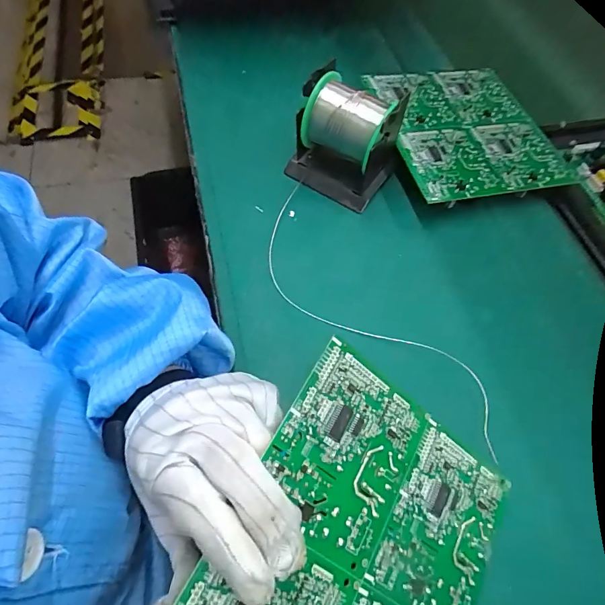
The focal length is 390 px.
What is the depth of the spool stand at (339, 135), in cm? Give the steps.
Edges: (407, 94), (353, 211)
Actual size ≈ 12.3 cm
Apparent size = √((407 − 353)² + (211 − 94)²) = 129 px
Depth = focal length × actual size / apparent size = 390 × 12.3 / 129 = 37.2 cm
